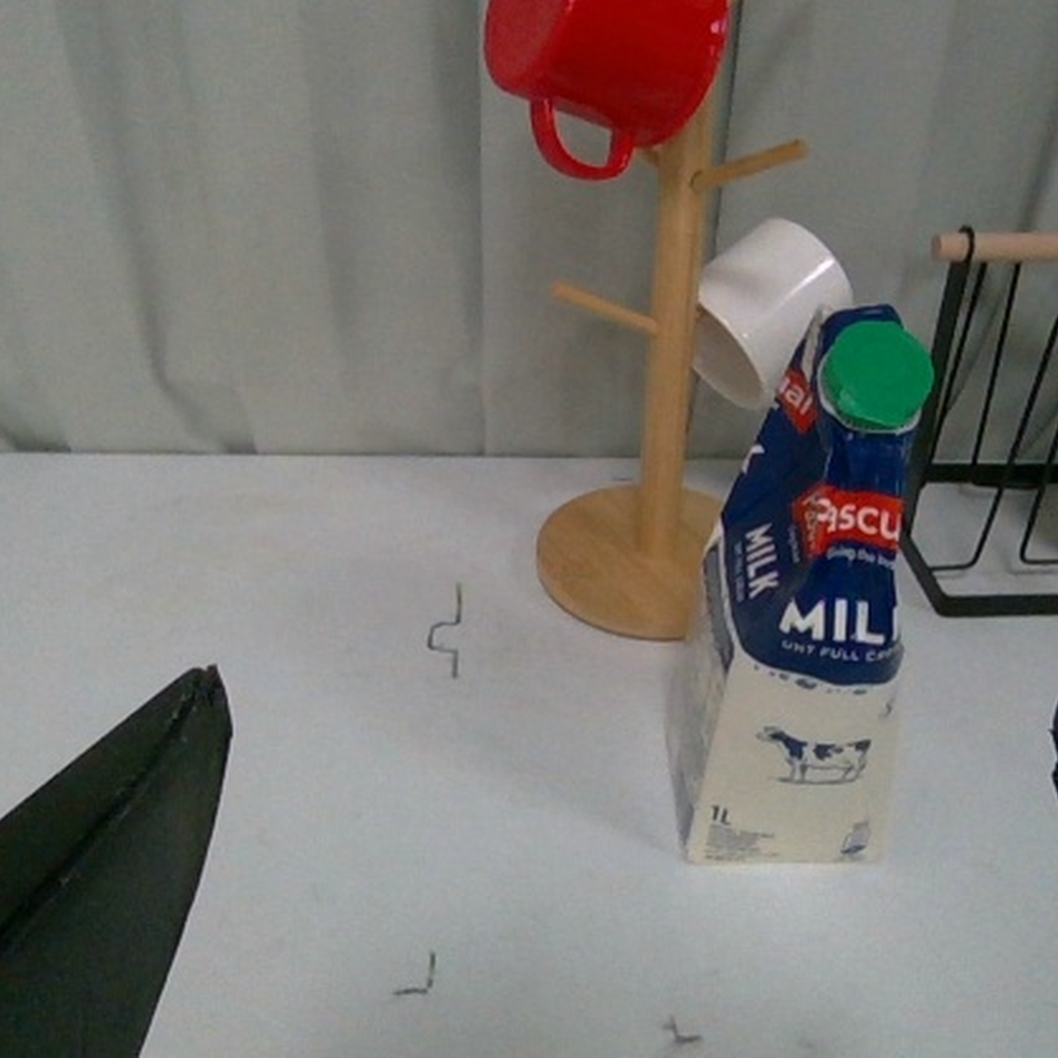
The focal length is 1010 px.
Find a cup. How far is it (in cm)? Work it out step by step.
Position in the image: (608, 26)
Opposite edges: (488, 16), (706, 90)
Apparent size = sqrt((706 - 488)**2 + (90 - 16)**2) = 230 px
Real size ~ 8.7 cm
Depth = focal length * real size / apparent size = 1010 * 8.7 / 230 = 38.2 cm
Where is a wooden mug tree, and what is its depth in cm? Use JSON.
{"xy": [618, 550], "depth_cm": 52.8}
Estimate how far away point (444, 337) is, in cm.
57.3
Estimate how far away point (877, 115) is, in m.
0.50
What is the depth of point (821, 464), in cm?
29.9
